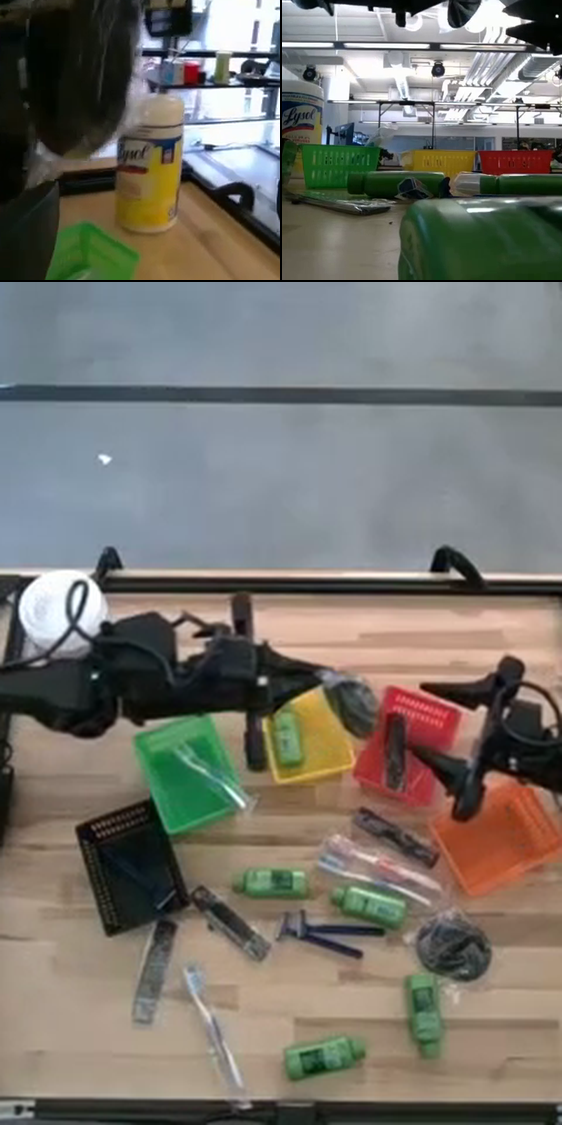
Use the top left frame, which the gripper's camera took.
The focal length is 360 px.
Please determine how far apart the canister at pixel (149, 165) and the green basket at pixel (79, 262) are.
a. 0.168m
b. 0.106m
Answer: a
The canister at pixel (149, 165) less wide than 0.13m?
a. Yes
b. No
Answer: a
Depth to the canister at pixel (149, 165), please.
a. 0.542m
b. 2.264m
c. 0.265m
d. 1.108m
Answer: a
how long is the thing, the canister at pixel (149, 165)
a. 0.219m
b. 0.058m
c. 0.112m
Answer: a
